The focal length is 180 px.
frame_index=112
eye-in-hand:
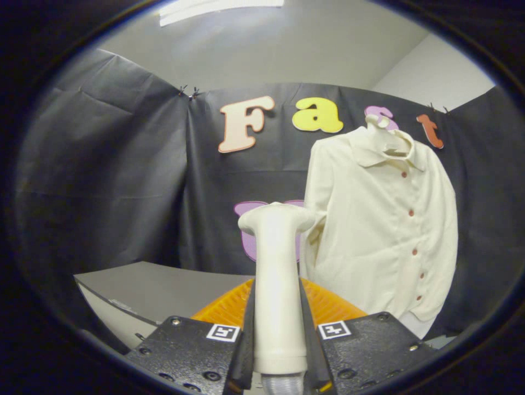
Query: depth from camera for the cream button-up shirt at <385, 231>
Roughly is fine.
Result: 29 cm
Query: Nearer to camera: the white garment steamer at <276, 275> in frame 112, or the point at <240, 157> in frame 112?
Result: The white garment steamer at <276, 275> in frame 112
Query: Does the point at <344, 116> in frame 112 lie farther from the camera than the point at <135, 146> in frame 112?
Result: Yes
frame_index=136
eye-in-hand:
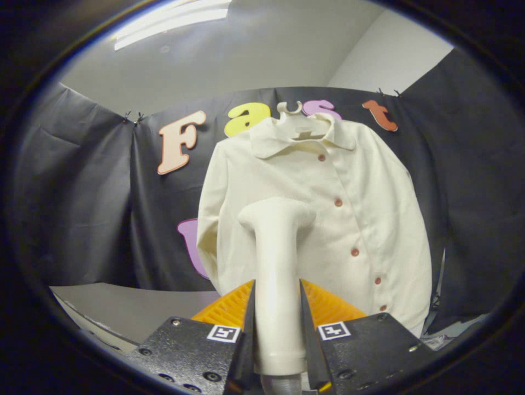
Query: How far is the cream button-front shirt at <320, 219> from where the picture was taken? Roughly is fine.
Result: 28 cm
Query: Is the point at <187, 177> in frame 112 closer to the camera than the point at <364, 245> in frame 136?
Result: No
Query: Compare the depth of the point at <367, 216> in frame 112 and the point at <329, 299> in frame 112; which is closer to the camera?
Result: The point at <329, 299> in frame 112
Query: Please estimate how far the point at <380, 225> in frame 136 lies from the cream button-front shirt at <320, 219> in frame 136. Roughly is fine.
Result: 12 cm
